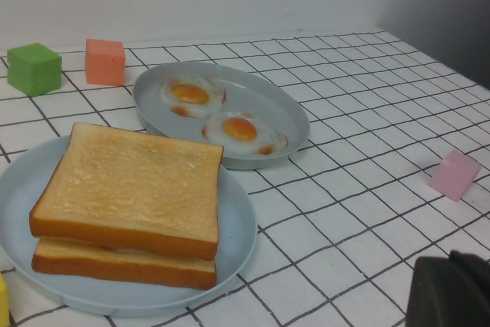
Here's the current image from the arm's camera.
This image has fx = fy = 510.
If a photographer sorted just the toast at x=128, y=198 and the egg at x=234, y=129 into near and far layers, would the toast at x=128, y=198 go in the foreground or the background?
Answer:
the foreground
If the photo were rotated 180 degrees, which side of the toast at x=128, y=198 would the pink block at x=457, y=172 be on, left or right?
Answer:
left
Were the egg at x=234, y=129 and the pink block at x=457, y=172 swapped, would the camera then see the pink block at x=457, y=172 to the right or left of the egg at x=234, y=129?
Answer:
left
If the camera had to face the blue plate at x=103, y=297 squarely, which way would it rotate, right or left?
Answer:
left
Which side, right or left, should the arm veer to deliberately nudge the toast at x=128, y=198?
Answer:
left
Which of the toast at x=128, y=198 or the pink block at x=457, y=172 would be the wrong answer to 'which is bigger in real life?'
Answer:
the pink block
